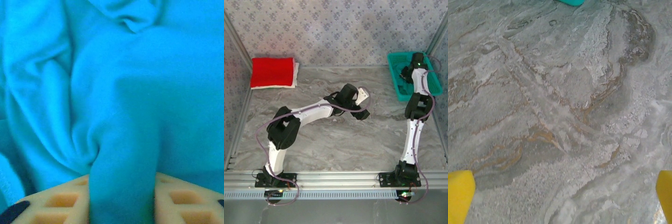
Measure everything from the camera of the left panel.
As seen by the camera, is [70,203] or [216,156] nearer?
[70,203]

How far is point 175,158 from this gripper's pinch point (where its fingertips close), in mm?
32

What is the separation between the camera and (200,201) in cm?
6.3

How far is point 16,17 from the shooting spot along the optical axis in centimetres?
11.8

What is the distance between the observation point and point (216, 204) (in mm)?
59

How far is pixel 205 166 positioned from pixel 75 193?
0.072 metres

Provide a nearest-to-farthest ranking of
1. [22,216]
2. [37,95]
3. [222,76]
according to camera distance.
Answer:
[22,216], [222,76], [37,95]

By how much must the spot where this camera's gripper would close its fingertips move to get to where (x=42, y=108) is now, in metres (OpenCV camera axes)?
(-0.050, -0.037, 0.024)

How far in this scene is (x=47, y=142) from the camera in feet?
0.365

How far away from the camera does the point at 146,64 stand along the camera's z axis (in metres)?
0.103

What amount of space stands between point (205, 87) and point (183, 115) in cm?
1.9

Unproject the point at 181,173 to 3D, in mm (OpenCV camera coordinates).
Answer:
(40, 35, 102)

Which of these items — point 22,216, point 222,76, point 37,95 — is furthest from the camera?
point 37,95

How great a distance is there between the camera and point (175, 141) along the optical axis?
0.101 meters

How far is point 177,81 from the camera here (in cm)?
9.9

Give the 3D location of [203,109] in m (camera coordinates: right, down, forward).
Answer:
(0.050, -0.001, 0.097)

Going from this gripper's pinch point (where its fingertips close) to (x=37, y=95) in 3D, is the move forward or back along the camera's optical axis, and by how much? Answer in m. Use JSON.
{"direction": "forward", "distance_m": 0.026}

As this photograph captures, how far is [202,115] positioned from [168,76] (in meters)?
0.028

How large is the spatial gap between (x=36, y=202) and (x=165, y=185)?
0.162 feet

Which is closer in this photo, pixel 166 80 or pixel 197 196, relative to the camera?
pixel 197 196

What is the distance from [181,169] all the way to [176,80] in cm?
5.1

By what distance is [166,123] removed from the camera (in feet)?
0.332

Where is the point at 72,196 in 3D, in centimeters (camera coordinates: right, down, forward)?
(-1.6, 3.3, 7.2)

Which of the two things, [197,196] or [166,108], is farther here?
[166,108]

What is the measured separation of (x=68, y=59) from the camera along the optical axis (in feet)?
0.390

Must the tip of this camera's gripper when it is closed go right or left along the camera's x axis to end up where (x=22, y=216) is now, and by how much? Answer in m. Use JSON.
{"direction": "left", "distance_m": 0.034}

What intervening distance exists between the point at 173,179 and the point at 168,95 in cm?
4.5
